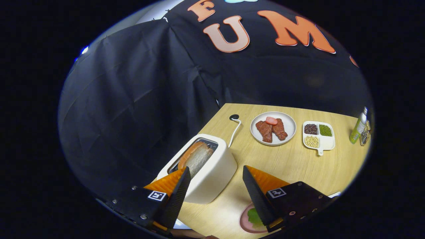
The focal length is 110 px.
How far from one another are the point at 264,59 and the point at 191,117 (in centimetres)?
80.4

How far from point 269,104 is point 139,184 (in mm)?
1302

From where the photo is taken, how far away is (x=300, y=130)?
366 millimetres

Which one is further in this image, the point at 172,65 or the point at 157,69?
the point at 172,65

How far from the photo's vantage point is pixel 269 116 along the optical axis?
1.629 ft

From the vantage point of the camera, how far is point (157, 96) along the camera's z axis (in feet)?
2.417

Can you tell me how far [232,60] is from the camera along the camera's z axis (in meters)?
0.624

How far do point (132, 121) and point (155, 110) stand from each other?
205 millimetres

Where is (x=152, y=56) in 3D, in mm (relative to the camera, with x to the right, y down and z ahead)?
(-513, -620, 597)

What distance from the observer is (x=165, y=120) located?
81.6 centimetres

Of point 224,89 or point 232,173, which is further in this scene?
point 224,89

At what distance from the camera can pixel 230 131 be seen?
537 millimetres

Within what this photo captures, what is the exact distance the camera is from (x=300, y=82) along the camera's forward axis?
16.83 inches

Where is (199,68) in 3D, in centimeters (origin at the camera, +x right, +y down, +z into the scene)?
(-14.7, -55.9, 84.0)

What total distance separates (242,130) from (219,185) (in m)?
0.314

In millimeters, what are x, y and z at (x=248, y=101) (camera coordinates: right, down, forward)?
(268, -208, 839)

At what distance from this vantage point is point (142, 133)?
67.7 centimetres

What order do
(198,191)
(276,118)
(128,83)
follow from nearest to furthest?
(198,191)
(276,118)
(128,83)

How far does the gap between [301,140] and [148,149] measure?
3.144ft

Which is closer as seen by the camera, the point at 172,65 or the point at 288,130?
the point at 288,130

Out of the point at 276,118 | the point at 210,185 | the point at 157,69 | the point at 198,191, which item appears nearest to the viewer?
the point at 198,191

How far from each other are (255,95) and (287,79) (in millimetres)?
298

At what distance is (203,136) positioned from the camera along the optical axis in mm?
312
